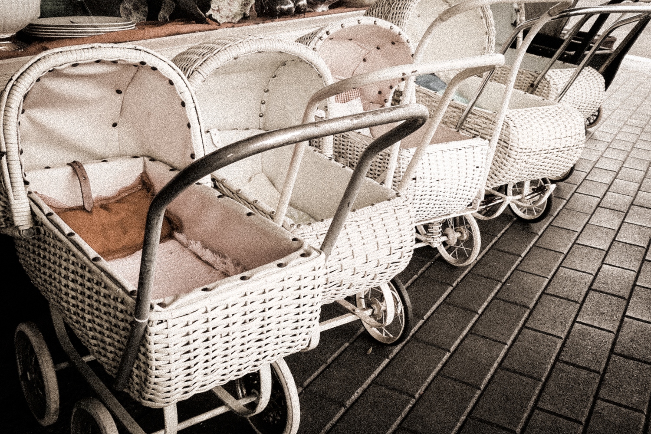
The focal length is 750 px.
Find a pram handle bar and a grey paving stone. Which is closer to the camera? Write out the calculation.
Pram handle bar: at (248, 151), depth ≈ 83.6 cm
Grey paving stone: at (350, 370), depth ≈ 144.7 cm
Compare the depths: 83.6 < 144.7
Closer to the camera: pram handle bar
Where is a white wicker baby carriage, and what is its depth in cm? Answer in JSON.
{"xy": [316, 174], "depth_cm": 148.4}
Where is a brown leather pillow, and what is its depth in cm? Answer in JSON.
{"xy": [116, 221], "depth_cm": 136.8}
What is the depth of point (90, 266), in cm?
102.6
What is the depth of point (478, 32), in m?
1.965
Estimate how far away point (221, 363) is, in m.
1.051
